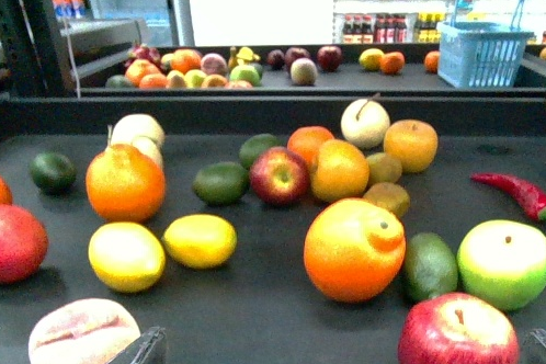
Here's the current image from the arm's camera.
How much should the claw move across and up or down to aim at the red apple at (x=458, y=349)? Report lengths in m. Roughly is fine. Tell me briefly.
Answer: Correction is 0.09 metres right and 0.13 metres down.
How far is the green apple at (x=503, y=262) from my fingertips? Report lengths in m. Roughly is fine. Tell me briefly.
Answer: I estimate 0.33 metres.
Along the direction of approach, how far does the red apple at (x=458, y=349) lie ahead of the tips? Report lengths in m. Roughly is fine. Tell me briefly.
Answer: About 0.14 metres.
